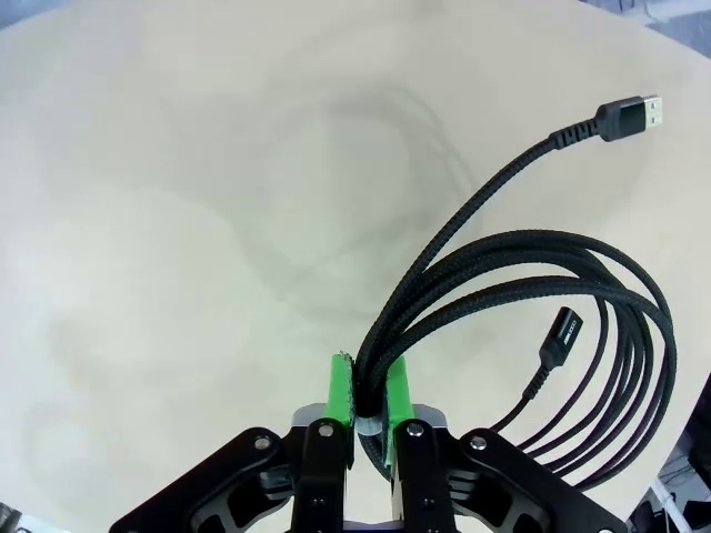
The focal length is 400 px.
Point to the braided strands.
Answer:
(533, 288)

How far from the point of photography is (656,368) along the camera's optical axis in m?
0.283

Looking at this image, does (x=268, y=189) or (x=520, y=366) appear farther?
(x=520, y=366)

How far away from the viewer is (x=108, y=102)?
20.5 cm

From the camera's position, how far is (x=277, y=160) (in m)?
0.221

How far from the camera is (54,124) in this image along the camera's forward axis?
207 mm

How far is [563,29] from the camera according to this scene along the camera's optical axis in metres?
0.190

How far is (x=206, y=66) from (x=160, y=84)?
31 mm

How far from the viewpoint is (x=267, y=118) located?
21.3 cm

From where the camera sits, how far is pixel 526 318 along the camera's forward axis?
0.258m

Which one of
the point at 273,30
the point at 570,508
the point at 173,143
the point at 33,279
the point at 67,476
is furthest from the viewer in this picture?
the point at 67,476

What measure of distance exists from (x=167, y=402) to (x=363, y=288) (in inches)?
7.26

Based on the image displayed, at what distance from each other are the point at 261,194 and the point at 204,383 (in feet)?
0.485

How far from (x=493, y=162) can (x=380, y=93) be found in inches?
3.03

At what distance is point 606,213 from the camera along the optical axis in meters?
0.232

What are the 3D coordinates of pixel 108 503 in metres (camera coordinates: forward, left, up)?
(0.346, 0.285, -0.264)

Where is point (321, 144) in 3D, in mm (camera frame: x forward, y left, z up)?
(219, 19, 73)

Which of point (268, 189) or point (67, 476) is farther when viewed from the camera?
point (67, 476)
